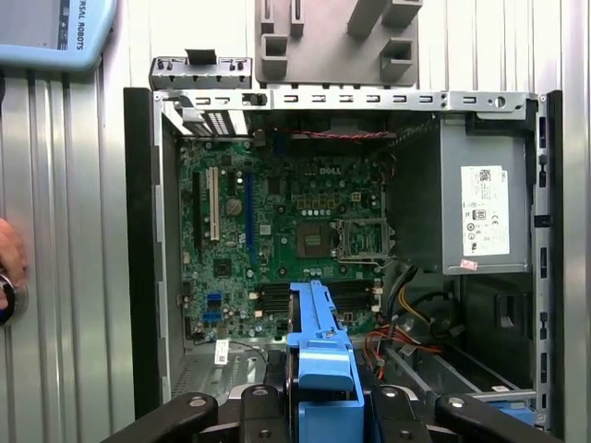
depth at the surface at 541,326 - 31.3 centimetres
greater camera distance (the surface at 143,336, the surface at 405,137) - The surface at 405,137
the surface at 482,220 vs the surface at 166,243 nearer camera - The surface at 482,220
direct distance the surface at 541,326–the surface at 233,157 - 35.6 centimetres
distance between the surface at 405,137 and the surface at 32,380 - 52.6 centimetres
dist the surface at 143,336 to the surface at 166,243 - 12.1 centimetres
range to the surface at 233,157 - 43.7 centimetres
